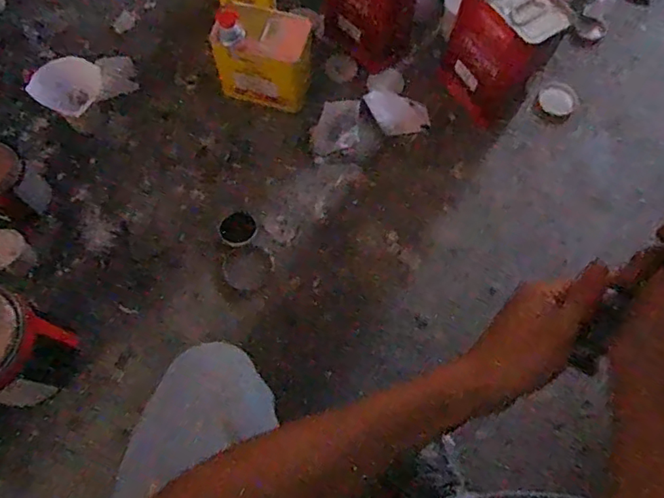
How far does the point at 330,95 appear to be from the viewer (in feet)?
3.41

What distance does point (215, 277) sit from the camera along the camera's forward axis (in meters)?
0.93

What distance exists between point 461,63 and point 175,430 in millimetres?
814

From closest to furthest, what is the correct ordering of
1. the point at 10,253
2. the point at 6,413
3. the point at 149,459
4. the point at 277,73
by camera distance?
1. the point at 149,459
2. the point at 6,413
3. the point at 10,253
4. the point at 277,73

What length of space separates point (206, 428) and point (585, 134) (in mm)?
897

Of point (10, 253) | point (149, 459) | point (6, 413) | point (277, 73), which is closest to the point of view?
point (149, 459)

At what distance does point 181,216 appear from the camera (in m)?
0.94

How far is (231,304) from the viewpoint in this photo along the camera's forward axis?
3.031 ft

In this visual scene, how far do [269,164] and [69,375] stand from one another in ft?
1.65

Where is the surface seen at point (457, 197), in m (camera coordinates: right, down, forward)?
(0.237, -0.097, 0.990)

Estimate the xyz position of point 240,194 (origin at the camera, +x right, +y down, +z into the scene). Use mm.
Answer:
(-171, -102, 968)

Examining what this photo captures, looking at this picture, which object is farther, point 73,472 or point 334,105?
point 334,105

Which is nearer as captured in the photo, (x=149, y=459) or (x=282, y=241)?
(x=149, y=459)

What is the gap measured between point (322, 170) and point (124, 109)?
394 millimetres

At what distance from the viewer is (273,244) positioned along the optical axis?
952 millimetres

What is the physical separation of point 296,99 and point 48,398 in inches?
26.60

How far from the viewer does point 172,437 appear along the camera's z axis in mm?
640

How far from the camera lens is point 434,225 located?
3.185ft

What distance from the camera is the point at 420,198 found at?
985 millimetres

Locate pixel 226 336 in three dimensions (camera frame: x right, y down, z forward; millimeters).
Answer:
(-184, 153, 902)

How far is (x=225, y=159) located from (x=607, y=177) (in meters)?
0.73

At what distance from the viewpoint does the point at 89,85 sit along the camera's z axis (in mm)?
943

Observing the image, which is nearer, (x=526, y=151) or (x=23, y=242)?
(x=23, y=242)
